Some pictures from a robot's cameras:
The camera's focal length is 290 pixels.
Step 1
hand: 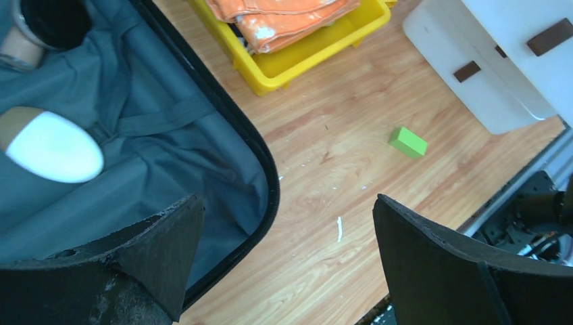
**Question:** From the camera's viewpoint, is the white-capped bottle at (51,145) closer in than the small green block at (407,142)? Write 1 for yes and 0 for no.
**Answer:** 1

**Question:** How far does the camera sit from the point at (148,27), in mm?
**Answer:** 278

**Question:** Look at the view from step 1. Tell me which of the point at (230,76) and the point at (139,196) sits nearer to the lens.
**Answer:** point at (139,196)

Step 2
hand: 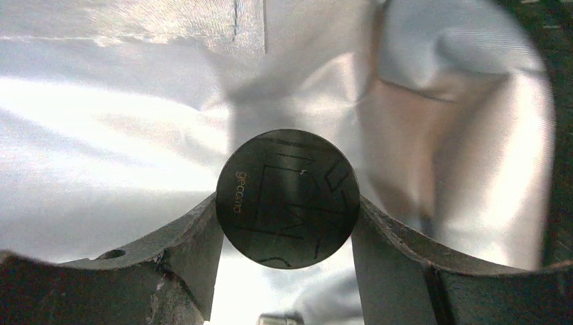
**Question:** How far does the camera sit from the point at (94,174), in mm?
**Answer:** 184

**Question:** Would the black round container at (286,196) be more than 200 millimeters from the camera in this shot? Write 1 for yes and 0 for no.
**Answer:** 0

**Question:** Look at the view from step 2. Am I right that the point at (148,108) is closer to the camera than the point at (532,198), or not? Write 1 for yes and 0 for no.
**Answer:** 0

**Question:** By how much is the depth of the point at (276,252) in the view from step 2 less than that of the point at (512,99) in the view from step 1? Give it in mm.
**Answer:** 336

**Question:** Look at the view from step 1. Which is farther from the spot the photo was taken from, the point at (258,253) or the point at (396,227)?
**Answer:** point at (258,253)

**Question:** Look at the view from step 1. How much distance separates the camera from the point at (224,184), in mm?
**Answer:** 321

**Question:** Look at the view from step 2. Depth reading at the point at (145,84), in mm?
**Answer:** 162

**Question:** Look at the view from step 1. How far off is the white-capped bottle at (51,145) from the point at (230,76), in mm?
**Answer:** 219

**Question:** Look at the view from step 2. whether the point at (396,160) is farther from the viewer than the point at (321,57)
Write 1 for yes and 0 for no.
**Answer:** 1

